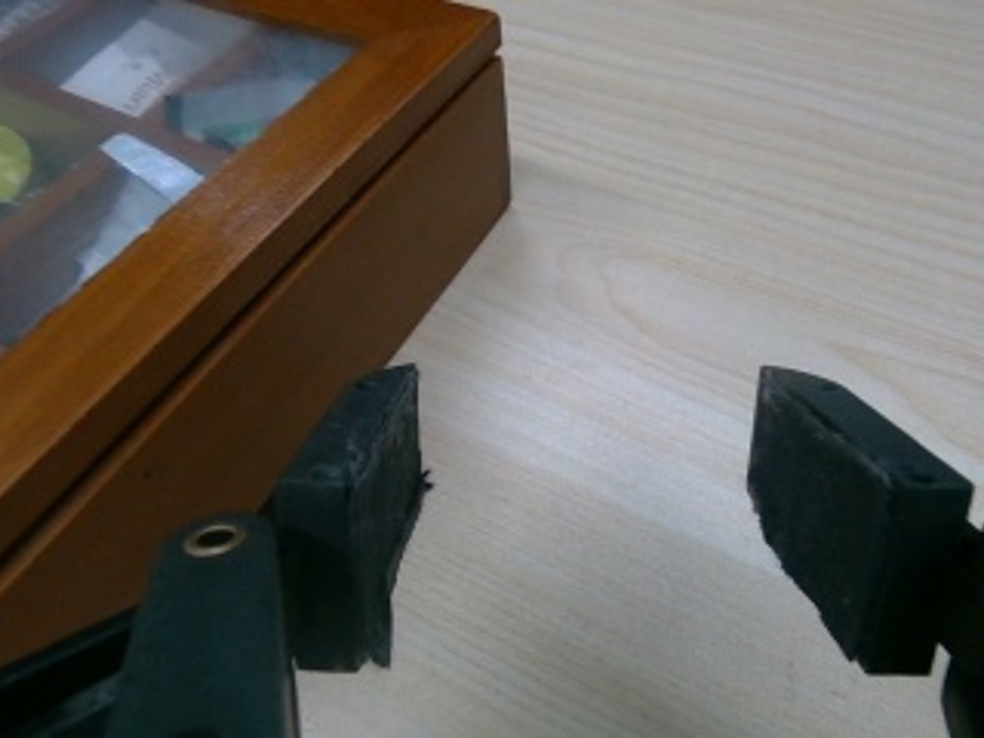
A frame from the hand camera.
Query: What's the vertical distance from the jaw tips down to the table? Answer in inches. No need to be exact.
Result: 2
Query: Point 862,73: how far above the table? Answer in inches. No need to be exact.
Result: 0
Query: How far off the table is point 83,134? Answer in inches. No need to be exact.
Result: 2
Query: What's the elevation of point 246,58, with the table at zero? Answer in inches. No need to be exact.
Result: 2
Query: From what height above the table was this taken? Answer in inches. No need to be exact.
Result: 6
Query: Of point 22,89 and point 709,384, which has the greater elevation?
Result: point 22,89
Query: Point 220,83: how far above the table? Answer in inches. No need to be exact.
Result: 2
